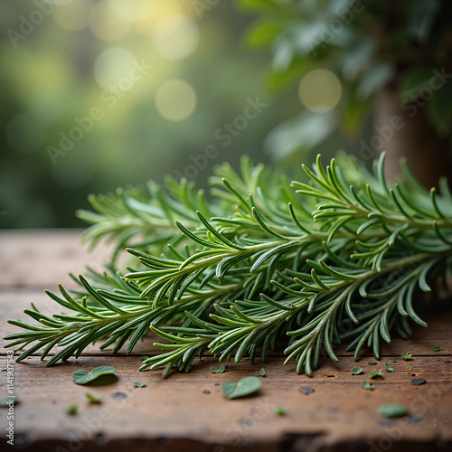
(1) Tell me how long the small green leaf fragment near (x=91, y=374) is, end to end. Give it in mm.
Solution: ~16 millimeters
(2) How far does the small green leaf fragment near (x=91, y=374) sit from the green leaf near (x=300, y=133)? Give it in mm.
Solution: ~226 millimeters
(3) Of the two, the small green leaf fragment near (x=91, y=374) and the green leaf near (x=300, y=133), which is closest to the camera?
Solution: the small green leaf fragment
